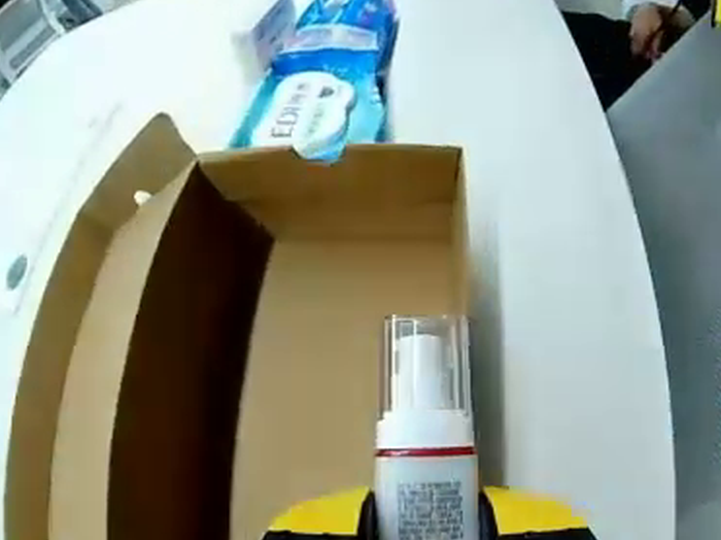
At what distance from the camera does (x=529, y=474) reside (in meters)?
0.201

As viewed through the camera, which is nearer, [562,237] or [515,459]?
[515,459]

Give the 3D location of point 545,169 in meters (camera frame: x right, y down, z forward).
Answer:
(0.148, -0.086, 0.307)

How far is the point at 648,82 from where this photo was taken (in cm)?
29.0

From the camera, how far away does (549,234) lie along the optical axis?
0.907 feet

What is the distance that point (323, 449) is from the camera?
22.2cm

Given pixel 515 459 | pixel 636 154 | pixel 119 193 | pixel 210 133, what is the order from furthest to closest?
pixel 210 133 → pixel 636 154 → pixel 119 193 → pixel 515 459

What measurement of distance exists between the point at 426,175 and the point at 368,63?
7.61 inches

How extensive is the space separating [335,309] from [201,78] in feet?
1.178

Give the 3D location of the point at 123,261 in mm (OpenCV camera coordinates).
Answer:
(-157, -10, 239)

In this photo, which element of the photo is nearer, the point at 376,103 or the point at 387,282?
the point at 387,282

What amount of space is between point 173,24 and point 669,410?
816mm

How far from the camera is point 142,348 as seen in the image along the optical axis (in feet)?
0.588

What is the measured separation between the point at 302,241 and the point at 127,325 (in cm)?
14.0

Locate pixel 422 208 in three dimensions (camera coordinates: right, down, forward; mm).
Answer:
(37, -37, 244)

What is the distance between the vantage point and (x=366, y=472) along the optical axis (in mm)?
212

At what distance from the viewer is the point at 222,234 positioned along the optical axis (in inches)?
9.90

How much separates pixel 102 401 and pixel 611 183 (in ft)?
1.272

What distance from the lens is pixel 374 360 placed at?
24.4cm

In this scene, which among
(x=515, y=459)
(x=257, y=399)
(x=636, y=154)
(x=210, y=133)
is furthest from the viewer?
(x=210, y=133)

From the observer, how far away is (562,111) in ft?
1.123

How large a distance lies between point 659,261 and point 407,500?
302 mm

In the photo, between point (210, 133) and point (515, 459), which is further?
point (210, 133)
